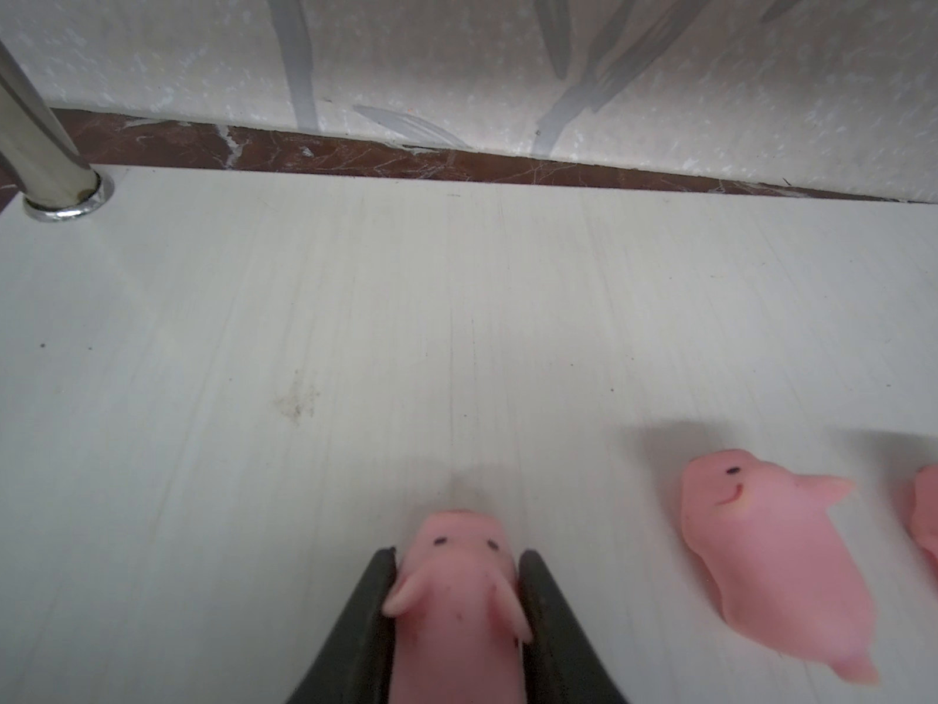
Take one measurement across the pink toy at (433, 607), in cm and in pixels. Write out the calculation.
Physical size ~ 2.6 cm
Edges: (383, 607), (521, 607)
Size in pixels = 521 - 383 = 138 px
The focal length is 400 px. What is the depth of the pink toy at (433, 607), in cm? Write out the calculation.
Depth = focal length * physical size / size in pixels = 400 * 2.6 / 138 = 7.5 cm
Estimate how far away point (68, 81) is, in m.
0.327
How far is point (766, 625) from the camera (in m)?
0.091
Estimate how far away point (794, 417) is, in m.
0.136
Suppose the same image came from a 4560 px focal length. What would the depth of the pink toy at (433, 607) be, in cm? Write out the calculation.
Depth = focal length * physical size / size in pixels = 4560 * 2.6 / 138 = 85.9 cm
